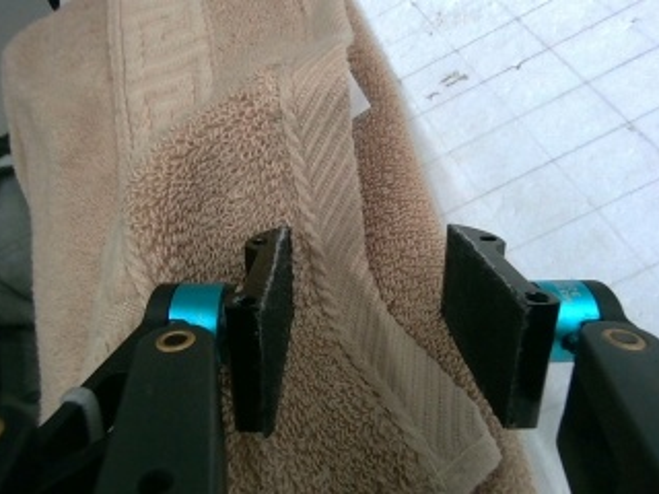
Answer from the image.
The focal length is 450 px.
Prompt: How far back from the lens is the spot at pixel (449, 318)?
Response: 4.1 inches

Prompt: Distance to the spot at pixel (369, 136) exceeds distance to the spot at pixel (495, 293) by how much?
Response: 2.8 inches

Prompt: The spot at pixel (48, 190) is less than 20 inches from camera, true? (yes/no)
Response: yes

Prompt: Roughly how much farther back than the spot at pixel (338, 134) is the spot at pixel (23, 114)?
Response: 3.7 inches

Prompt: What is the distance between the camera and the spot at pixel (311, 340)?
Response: 4.2 inches

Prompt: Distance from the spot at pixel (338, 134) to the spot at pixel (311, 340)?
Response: 2.6 inches

